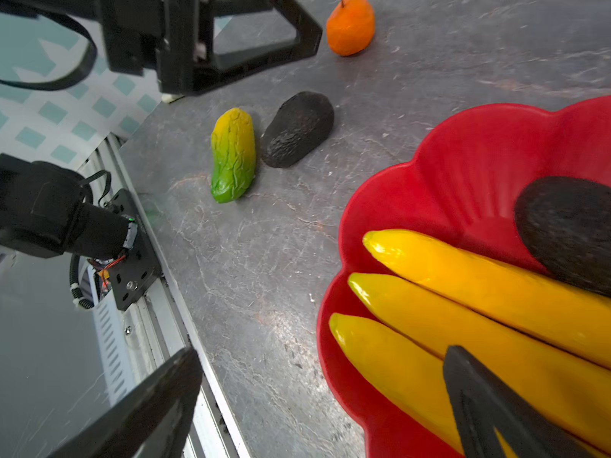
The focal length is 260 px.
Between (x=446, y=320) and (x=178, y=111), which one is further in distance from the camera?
(x=178, y=111)

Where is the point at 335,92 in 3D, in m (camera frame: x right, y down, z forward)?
(0.038, -0.160, 0.312)

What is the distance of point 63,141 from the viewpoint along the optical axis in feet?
1.80

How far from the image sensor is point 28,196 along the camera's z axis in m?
0.28

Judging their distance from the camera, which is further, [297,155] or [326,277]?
[297,155]

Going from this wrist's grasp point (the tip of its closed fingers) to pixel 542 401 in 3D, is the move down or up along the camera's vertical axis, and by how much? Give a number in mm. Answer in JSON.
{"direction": "down", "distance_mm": 33}

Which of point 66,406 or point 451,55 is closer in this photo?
point 451,55

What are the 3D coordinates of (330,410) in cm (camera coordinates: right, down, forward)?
(2.0, 13.1, 20.3)

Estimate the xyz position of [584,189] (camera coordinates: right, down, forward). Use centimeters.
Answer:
(15.6, -2.0, 13.2)

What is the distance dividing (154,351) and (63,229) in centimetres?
16.3

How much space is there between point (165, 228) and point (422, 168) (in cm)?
34.3

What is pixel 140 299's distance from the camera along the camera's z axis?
1.143ft

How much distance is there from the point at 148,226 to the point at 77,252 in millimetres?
82

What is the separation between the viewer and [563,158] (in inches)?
6.20

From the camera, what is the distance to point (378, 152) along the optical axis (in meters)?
0.26

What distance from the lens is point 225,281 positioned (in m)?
0.29

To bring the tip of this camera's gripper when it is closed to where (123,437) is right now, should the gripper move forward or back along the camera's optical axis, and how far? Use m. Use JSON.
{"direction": "back", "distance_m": 0.030}

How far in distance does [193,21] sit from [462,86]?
0.794 ft

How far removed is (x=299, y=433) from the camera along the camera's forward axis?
20.8 cm

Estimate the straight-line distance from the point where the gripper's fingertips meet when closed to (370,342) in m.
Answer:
0.06

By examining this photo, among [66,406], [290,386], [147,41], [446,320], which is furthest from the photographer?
[66,406]

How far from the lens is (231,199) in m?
0.30

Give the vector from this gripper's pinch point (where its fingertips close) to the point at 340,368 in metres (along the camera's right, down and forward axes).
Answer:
(0.017, 0.035, 0.069)

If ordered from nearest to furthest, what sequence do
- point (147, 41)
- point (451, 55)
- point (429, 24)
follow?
point (147, 41) < point (451, 55) < point (429, 24)

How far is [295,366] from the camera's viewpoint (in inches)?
8.91

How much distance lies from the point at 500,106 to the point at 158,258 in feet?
1.32

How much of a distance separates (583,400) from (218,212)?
13.46 inches
